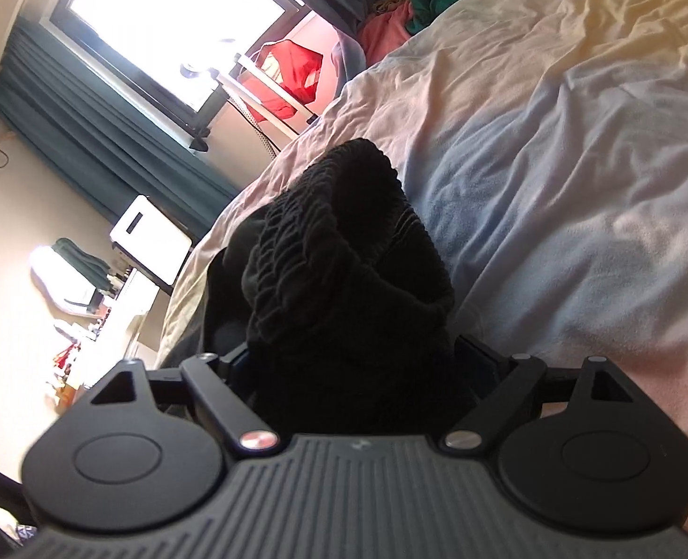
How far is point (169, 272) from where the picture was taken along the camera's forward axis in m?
1.407

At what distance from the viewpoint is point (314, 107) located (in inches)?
52.56

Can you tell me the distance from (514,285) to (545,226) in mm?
40

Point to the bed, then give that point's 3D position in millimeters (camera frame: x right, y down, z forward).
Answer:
(568, 177), at (135, -60, 174)

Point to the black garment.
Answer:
(347,271)

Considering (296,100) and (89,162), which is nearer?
(296,100)

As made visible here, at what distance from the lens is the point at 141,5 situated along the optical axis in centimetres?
124.5

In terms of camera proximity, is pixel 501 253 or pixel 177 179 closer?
pixel 501 253

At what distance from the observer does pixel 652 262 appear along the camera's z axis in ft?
0.374

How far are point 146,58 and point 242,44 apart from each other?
0.598 metres

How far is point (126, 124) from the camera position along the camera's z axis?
1518 millimetres

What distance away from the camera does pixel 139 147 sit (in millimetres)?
1617

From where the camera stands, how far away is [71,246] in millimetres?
1540

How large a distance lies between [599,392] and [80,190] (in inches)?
99.15

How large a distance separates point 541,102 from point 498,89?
84 millimetres

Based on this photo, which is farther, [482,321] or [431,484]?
[482,321]

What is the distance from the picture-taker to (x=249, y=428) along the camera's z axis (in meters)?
0.064

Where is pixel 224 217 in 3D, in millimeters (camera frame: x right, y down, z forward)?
(-247, -124, 686)

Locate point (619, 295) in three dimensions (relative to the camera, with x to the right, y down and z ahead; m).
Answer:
(0.125, 0.010, 0.123)
